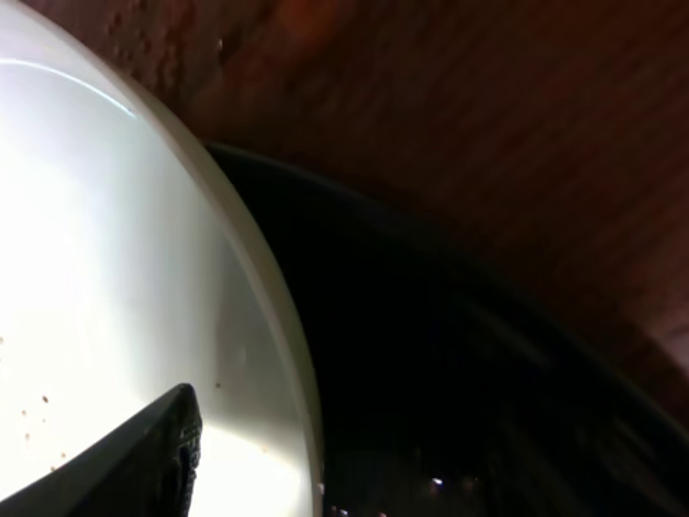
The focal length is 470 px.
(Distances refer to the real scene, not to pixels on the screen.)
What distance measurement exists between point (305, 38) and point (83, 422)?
134mm

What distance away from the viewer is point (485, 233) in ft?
0.329

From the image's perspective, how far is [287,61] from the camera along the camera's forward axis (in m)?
0.114

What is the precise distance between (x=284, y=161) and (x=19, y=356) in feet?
0.369

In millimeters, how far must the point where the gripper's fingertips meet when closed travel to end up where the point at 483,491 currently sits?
37

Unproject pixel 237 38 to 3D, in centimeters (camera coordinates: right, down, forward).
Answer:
(-2.8, -5.7, 11.9)

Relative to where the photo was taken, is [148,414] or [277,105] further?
[277,105]

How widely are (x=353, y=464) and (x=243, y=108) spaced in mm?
95

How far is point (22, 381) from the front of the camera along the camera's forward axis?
150 mm

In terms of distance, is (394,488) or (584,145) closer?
(584,145)

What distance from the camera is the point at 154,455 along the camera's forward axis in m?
0.070

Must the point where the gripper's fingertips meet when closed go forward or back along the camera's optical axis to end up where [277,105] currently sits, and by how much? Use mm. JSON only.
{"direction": "forward", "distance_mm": 22}

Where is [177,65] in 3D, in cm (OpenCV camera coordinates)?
(-4.7, -5.4, 12.8)

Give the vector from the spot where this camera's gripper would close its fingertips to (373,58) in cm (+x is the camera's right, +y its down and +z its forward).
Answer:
(0.9, -8.0, 1.1)

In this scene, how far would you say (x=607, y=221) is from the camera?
9.1 centimetres

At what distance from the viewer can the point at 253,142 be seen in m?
0.120

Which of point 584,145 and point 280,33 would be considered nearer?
point 584,145

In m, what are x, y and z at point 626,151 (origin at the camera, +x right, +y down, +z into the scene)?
(0.053, -0.020, 0.089)

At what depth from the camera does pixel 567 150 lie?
92mm

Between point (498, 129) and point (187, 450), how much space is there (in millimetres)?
87

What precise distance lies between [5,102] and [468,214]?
132 millimetres

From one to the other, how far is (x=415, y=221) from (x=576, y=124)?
0.037m

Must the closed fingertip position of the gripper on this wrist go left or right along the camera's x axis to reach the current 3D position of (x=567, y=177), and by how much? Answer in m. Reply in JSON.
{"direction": "right", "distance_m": 0.047}

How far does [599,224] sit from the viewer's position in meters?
0.092

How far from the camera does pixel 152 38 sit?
130mm
